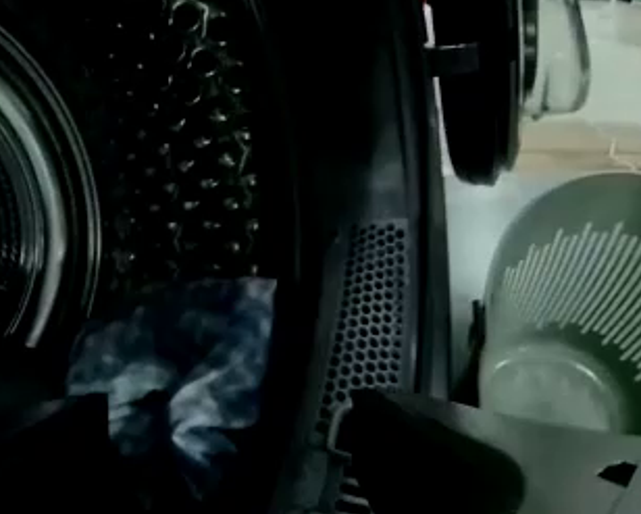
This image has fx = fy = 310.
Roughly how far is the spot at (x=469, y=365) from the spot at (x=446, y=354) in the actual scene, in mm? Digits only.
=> 18
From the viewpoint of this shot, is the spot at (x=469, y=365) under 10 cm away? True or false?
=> False
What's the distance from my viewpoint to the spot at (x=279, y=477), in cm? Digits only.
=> 12.7
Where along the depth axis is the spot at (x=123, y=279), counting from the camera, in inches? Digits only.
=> 15.2
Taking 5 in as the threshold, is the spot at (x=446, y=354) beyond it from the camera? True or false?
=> True
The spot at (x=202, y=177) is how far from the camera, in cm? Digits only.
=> 32.7
